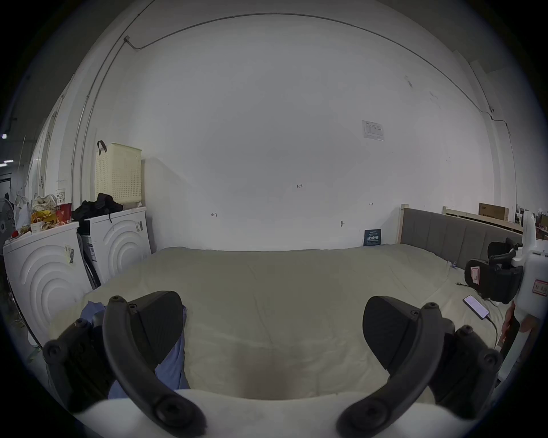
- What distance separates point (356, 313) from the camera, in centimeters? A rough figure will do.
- 46 cm
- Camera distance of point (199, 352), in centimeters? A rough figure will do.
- 31 cm
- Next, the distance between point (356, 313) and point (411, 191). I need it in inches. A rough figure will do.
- 53 in
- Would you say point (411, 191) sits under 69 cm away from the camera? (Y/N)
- N
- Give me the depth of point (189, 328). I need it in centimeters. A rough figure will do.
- 38 cm
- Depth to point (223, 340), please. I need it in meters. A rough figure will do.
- 0.36 m
